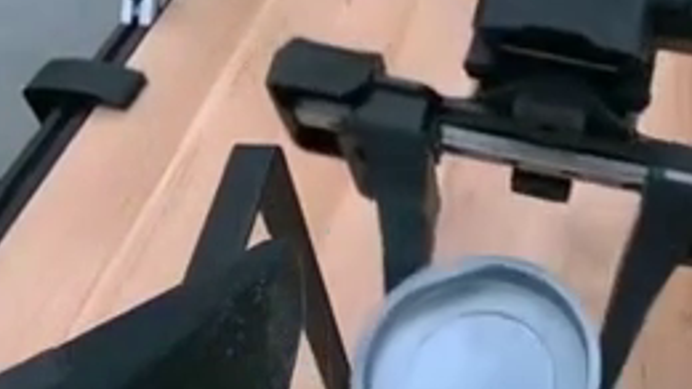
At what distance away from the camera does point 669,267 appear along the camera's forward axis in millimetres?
252

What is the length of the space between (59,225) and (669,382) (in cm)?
29.2

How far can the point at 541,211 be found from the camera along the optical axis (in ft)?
1.34

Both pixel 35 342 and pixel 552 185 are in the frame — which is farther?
pixel 35 342

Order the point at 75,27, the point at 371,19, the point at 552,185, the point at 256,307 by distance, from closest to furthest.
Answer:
the point at 256,307 < the point at 552,185 < the point at 371,19 < the point at 75,27

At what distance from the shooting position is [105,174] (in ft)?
1.53

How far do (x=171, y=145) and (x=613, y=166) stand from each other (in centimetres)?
27.2

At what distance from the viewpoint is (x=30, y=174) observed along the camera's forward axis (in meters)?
0.48

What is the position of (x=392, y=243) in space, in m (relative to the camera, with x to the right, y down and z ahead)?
(0.016, 0.015, 0.275)

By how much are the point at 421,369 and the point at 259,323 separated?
0.14 metres

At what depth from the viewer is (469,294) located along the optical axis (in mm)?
235

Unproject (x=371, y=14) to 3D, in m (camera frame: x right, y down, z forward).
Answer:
(0.016, -0.107, 0.520)

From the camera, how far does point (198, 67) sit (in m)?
0.51

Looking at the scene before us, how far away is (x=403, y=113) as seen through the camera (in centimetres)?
26.8

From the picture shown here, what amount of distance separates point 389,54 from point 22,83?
1.45 metres

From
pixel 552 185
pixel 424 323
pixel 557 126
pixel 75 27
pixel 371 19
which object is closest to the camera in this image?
pixel 424 323

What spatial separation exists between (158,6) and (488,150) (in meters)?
0.33

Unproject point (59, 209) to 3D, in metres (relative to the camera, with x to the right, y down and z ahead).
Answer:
(-0.133, 0.006, 0.457)

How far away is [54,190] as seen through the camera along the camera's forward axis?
1.529ft

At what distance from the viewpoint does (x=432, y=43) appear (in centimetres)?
49.4

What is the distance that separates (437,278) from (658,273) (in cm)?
7.2

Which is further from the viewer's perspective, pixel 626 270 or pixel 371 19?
pixel 371 19

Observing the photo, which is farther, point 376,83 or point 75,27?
point 75,27
